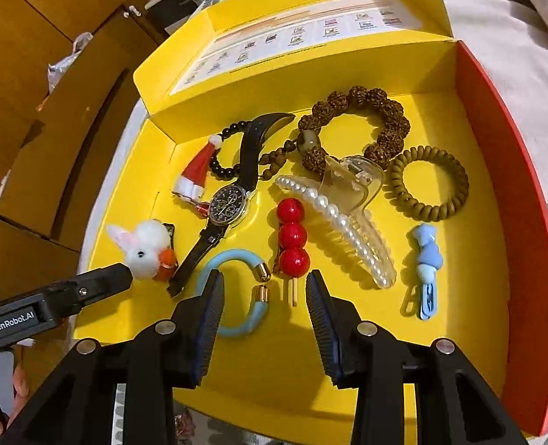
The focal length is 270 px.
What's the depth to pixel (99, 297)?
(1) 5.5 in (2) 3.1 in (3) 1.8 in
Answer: 1
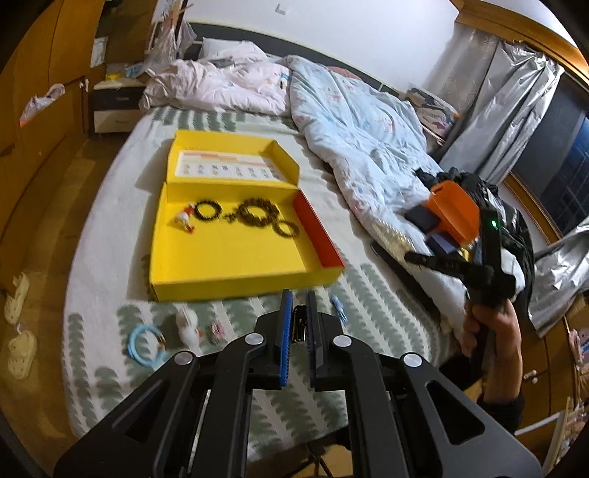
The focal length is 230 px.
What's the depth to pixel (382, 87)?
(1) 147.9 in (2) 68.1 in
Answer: 2
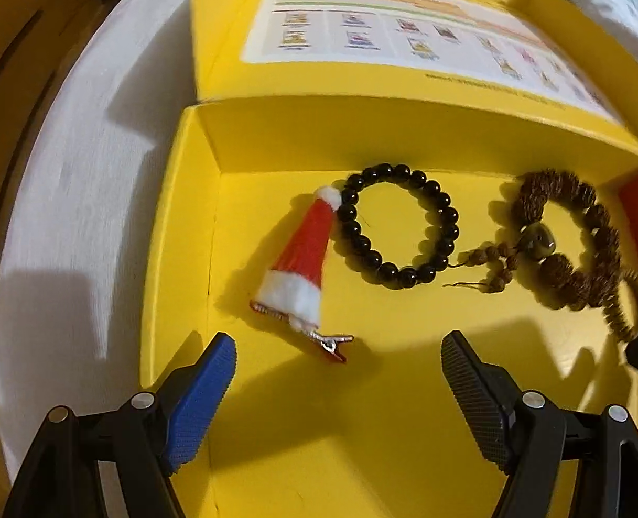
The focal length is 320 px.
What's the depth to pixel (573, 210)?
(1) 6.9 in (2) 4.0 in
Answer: 1
